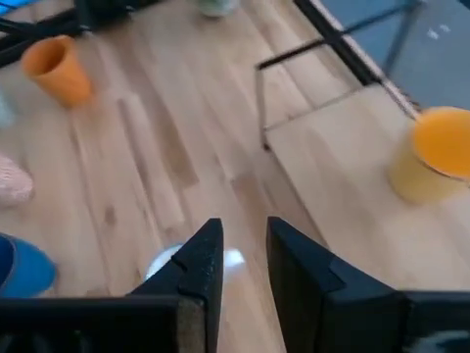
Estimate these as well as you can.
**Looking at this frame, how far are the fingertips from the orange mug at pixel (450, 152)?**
approx. 319 millimetres

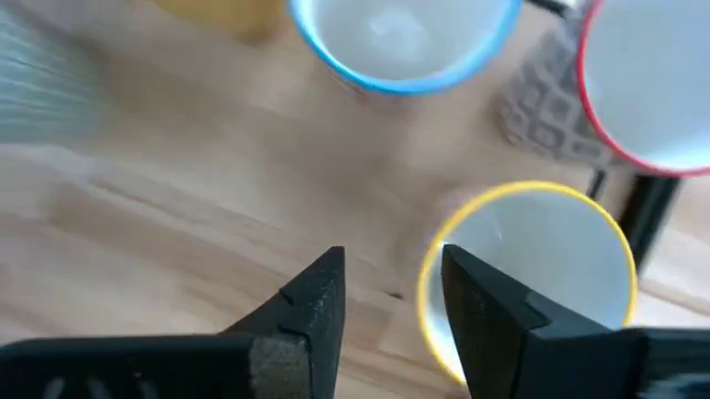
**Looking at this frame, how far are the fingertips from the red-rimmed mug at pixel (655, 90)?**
approx. 113 millimetres

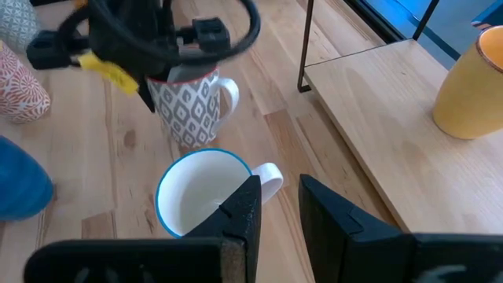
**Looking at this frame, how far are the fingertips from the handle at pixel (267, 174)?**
approx. 126 millimetres

